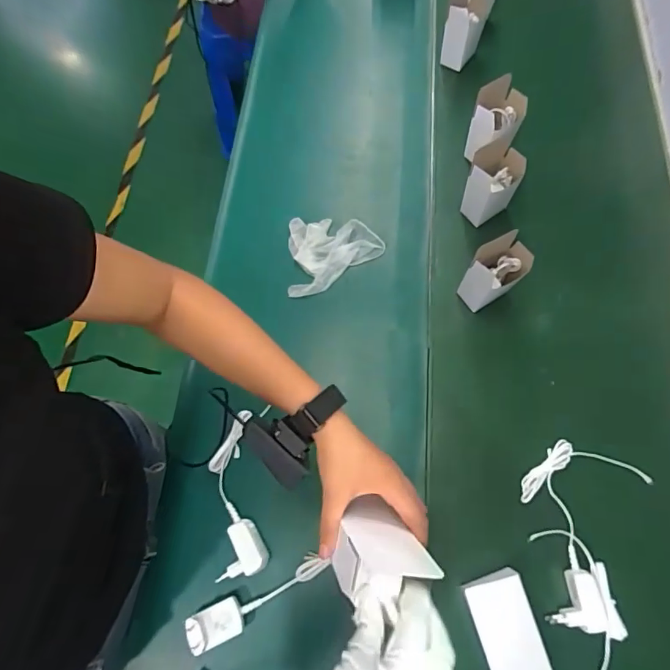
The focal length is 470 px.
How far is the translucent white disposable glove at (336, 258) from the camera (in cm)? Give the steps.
Edges: (288, 247), (385, 247)
Actual size ~ 15.2 cm
Apparent size = 385 - 288 = 97 px
Distance = focal length * actual size / apparent size = 470 * 15.2 / 97 = 73.6 cm
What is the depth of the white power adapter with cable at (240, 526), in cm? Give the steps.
Edges: (234, 418), (248, 576)
Actual size ~ 20.2 cm
Apparent size = sqrt((248 - 234)**2 + (576 - 418)**2) = 159 px
Distance = focal length * actual size / apparent size = 470 * 20.2 / 159 = 59.7 cm
